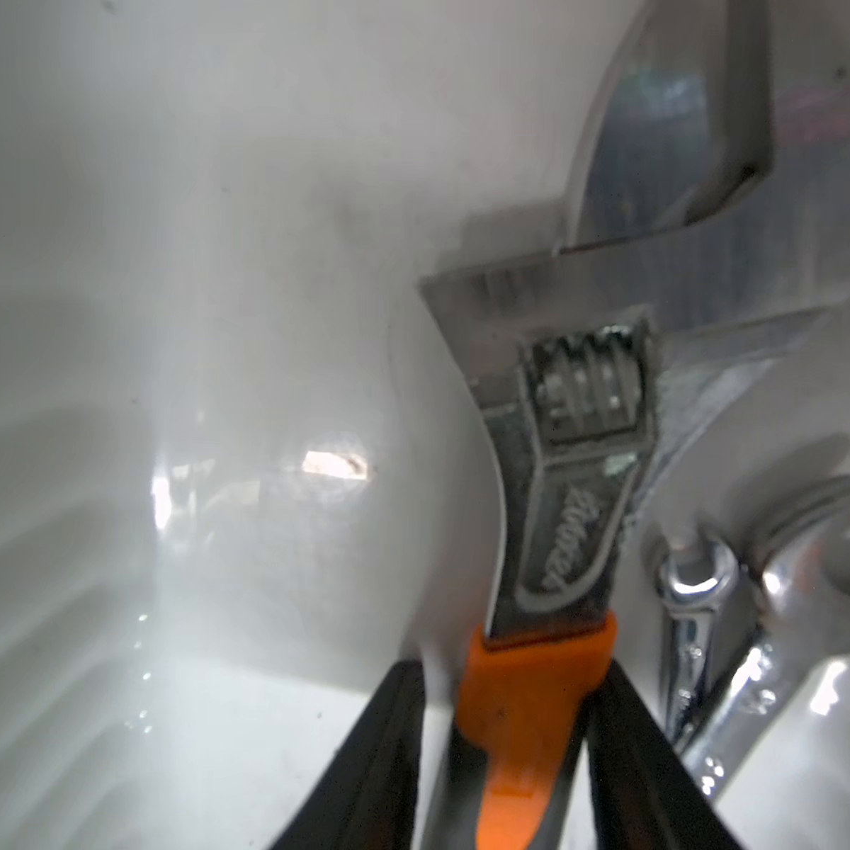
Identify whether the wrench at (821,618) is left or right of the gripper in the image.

The wrench at (821,618)? right.

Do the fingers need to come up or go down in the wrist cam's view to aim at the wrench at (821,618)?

Camera frame says up.

